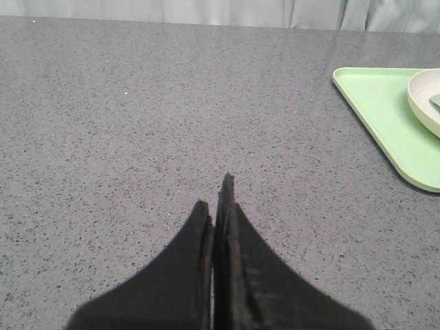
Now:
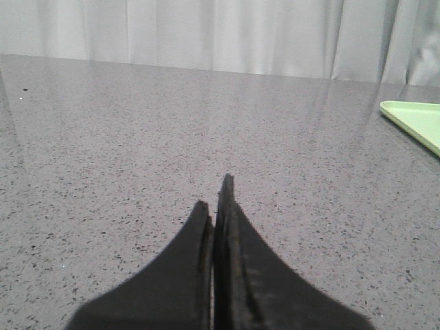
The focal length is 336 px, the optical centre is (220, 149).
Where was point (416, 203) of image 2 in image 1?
[346, 210]
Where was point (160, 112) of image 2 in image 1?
[107, 100]
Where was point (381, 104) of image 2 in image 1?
[334, 73]
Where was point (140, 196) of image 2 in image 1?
[90, 232]
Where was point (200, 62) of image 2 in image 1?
[150, 12]
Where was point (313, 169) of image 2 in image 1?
[258, 173]
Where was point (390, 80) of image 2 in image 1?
[349, 26]
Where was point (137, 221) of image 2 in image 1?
[88, 266]
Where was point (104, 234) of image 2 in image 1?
[57, 286]
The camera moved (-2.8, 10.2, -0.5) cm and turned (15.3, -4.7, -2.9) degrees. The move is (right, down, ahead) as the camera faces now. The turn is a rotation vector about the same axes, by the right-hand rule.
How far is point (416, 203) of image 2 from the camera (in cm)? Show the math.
In image 1: (346, 210)
Lens distortion: small
Without the rotation = (346, 210) rotated by (-15.3, 4.7, 2.9) degrees = (386, 323)
Disparity in y = 323 − 203 = 120 px
Pixels from centre = 323 − 149 = 174 px
Depth = (focal length × move down − pixels from centre × move ahead) ÷ disparity = (336 × 10.2 − 174 × (-0.5)) ÷ 120 = (3427.2 − (-87)) ÷ 120 = 3514.2 ÷ 120 = 29.3 cm
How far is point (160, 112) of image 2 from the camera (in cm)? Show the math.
In image 1: (107, 100)
Lens distortion: small
Without the rotation = (107, 100) rotated by (-15.3, 4.7, 2.9) degrees = (138, 186)
Disparity in y = 186 − 112 = 74 px
Pixels from centre = 186 − 149 = 37 px
Depth = (focal length × move down − pixels from centre × move ahead) ÷ disparity = (336 × 10.2 − 37 × (-0.5)) ÷ 74 = (3427.2 − (-18.5)) ÷ 74 = 3445.7 ÷ 74 = 46.6 cm
